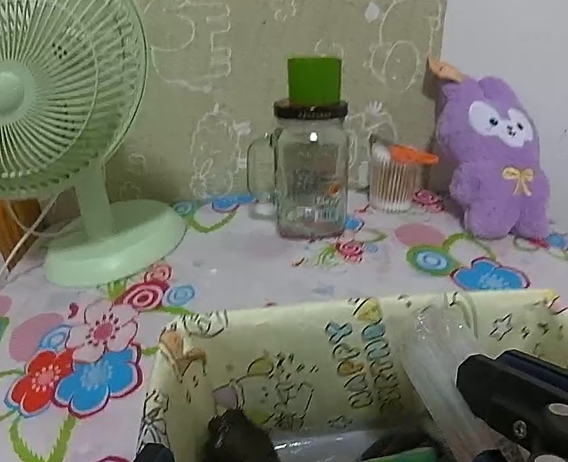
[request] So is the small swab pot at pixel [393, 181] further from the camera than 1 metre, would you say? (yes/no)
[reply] no
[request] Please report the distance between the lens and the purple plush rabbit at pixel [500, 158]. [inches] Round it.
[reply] 17 inches
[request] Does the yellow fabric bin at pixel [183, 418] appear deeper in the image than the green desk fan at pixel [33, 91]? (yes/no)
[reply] no
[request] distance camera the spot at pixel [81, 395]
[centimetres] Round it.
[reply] 26 centimetres
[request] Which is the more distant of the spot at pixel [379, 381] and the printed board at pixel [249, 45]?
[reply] the printed board at pixel [249, 45]
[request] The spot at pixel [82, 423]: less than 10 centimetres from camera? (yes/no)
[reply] no
